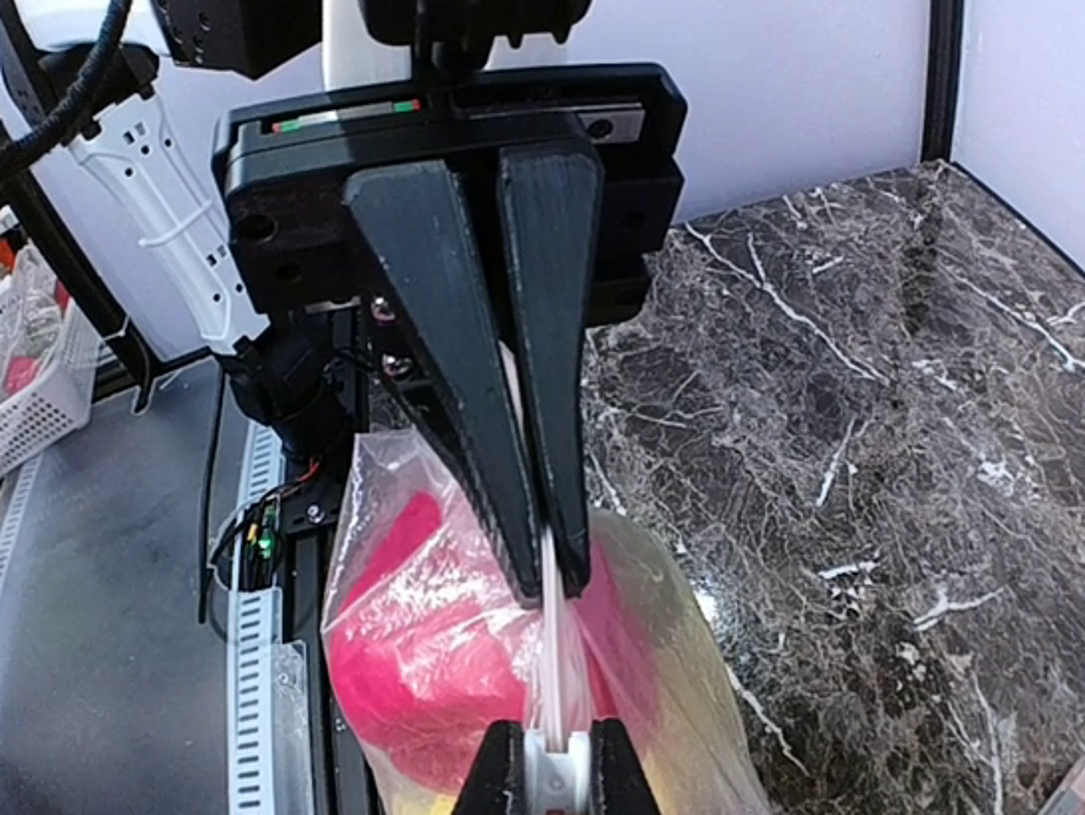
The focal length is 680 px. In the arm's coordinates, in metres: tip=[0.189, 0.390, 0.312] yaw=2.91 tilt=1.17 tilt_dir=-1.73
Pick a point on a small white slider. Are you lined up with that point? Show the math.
Small white slider: at (559, 774)
Going straight down, the gripper lands at: (555, 749)
Offset right in the image ≈ 0.001 m
Offset up in the image ≈ -0.005 m
Image right, in the arm's axes = (cos(yaw), sin(yaw)) = (cos(2.91), sin(2.91)) = (-0.973, 0.230)
Image up, in the arm's axes = (-sin(yaw), cos(yaw)) = (-0.230, -0.973)
Move = offset right × image right + offset up × image up = 0.001 × (-0.973, 0.230) + (-0.005) × (-0.230, -0.973) = (0.000, 0.005) m
Goal = tip + move = (0.189, 0.390) + (0.000, 0.005) = (0.189, 0.395) m
Length of the move = √(0.000² + 0.005²) = 0.005 m
Lined up (within 0.02 m)? 0.005 < 0.02, so yes
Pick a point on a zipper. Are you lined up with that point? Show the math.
Zipper: at (561, 652)
Going straight down, the gripper lands at: (555, 749)
Offset right in the image ≈ 0.000 m
Offset up in the image ≈ 0.016 m
Image right, in the arm's axes = (cos(yaw), sin(yaw)) = (cos(2.91), sin(2.91)) = (-0.973, 0.230)
Image up, in the arm's axes = (-sin(yaw), cos(yaw)) = (-0.230, -0.973)
Move = offset right × image right + offset up × image up = 0.000 × (-0.973, 0.230) + 0.016 × (-0.230, -0.973) = (-0.004, -0.016) m
Goal = tip + move = (0.189, 0.390) + (-0.004, -0.016) = (0.185, 0.374) m
Length of the move = √((-0.004)² + (-0.016)²) = 0.016 m
Lined up (within 0.02 m)? 0.016 < 0.02, so yes
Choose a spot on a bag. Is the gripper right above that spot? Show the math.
Bag: at (414, 601)
Going straight down, the gripper lands at: (555, 749)
Offset right in the image ≈ -0.032 m
Offset up in the image ≈ 0.034 m
Image right, in the arm's axes = (cos(yaw), sin(yaw)) = (cos(2.91), sin(2.91)) = (-0.973, 0.230)
Image up, in the arm's axes = (-sin(yaw), cos(yaw)) = (-0.230, -0.973)
Move = offset right × image right + offset up × image up = -0.032 × (-0.973, 0.230) + 0.034 × (-0.230, -0.973) = (0.023, -0.040) m
Goal = tip + move = (0.189, 0.390) + (0.023, -0.040) = (0.212, 0.350) m
Length of the move = √(0.023² + (-0.040)²) = 0.046 m
Lined up (within 0.02 m)? 0.046 ≥ 0.02, so no
